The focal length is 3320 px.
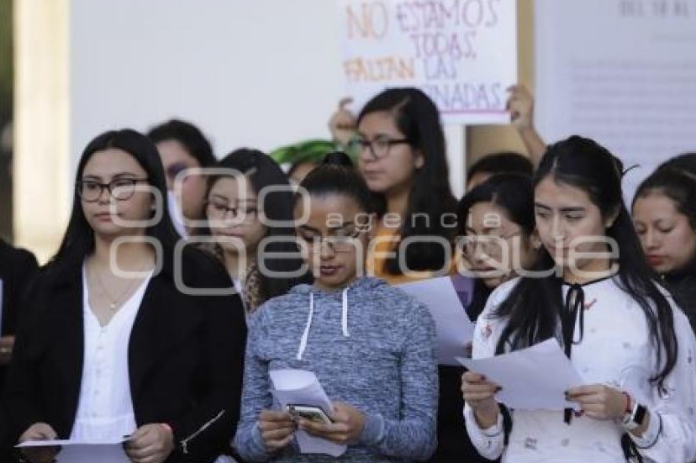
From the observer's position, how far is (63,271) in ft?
33.6

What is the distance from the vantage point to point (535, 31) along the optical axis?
49.6ft

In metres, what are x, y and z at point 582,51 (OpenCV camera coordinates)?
(1.05, -0.80, 14.84)

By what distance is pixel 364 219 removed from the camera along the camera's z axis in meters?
9.52

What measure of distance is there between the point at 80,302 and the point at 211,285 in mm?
408

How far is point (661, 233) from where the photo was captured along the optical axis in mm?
10852

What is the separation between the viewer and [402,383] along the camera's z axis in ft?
30.4

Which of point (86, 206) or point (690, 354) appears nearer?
point (690, 354)

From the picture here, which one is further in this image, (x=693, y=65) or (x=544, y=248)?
(x=693, y=65)

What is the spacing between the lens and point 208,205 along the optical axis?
12031mm

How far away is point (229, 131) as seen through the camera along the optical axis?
17.2 meters

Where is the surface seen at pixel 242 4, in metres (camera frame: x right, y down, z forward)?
(-0.55, -1.18, 17.17)

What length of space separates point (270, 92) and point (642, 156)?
2.96 m

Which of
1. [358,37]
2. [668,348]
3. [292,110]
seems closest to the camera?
[668,348]

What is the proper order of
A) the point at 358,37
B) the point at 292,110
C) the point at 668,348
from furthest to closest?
the point at 292,110 → the point at 358,37 → the point at 668,348

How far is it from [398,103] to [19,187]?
673cm

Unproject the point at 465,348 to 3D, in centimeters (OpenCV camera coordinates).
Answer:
(36, 36, 1009)

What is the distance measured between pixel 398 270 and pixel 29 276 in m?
2.08

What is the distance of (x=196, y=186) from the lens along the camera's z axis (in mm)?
13594

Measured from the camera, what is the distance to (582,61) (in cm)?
1484

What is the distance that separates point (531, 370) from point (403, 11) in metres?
5.97

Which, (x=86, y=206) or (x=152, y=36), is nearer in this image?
(x=86, y=206)

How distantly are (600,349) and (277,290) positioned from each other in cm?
273
